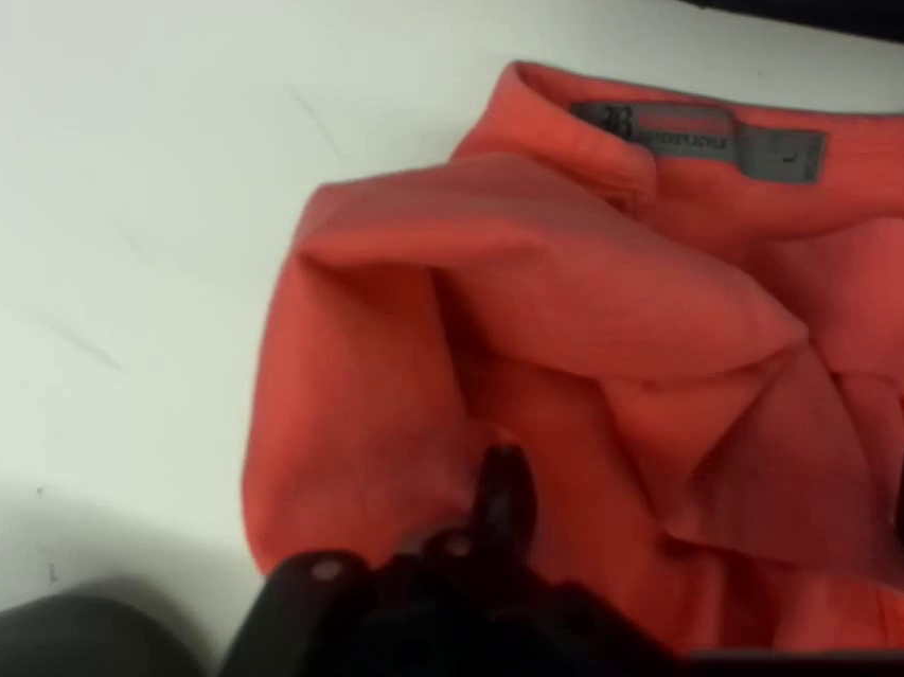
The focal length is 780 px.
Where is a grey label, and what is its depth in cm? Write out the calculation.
Location: (678, 129)
Endpoints: (574, 103), (820, 163)
Size in pixels = sqrt((820 - 574)**2 + (163 - 103)**2) = 253 px
Real size ~ 6.5 cm
Distance = focal length * real size / size in pixels = 780 * 6.5 / 253 = 20.0 cm
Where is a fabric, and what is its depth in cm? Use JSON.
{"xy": [716, 331], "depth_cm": 15.5}
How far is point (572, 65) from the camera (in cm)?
21.2
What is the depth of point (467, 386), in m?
0.174
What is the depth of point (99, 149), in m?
0.244
